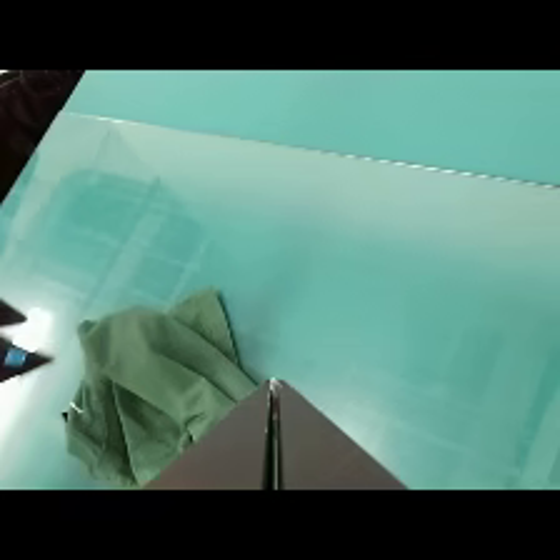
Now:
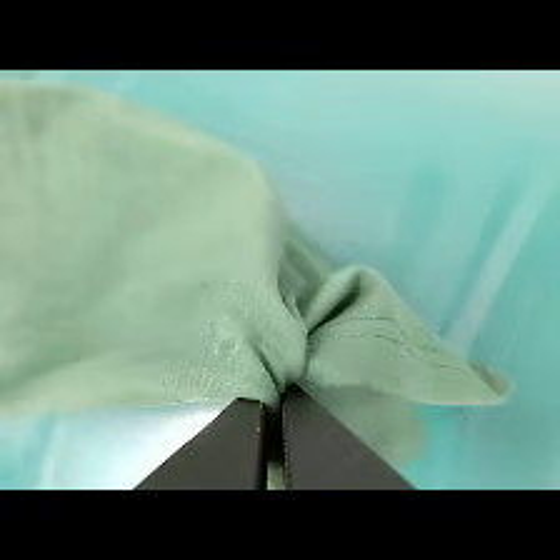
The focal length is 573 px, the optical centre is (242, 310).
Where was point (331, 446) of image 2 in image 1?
on the gripper
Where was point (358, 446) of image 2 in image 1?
on the gripper
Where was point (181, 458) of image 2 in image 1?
on the gripper
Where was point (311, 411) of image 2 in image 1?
on the gripper
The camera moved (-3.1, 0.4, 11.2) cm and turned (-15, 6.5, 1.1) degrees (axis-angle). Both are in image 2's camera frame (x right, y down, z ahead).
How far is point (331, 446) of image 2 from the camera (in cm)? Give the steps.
Match in image 1: it moves with the camera, so can't triangulate
Estimated depth ≈ 12.4 cm
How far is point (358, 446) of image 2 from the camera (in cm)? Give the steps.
Match in image 1: it moves with the camera, so can't triangulate
Estimated depth ≈ 12.5 cm
